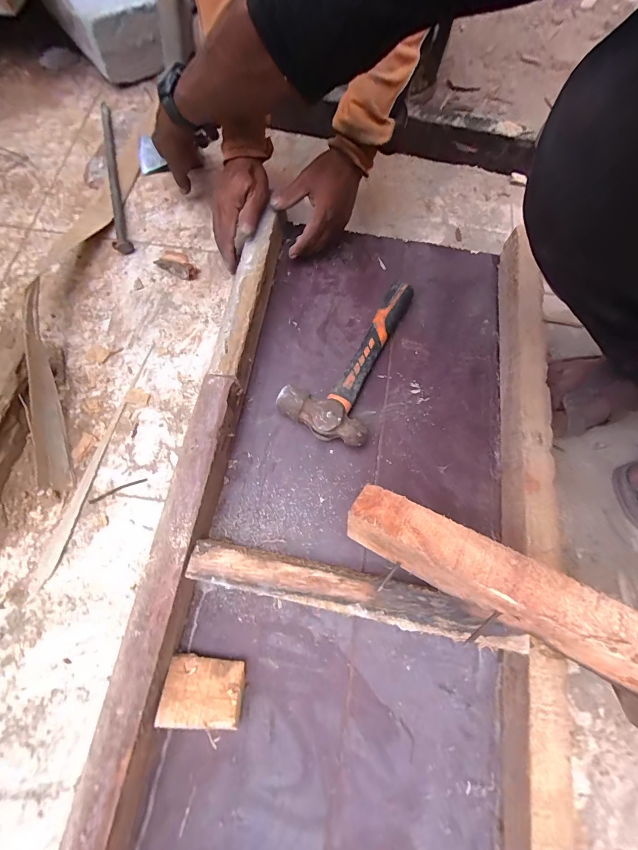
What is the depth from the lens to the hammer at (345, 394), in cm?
45.9
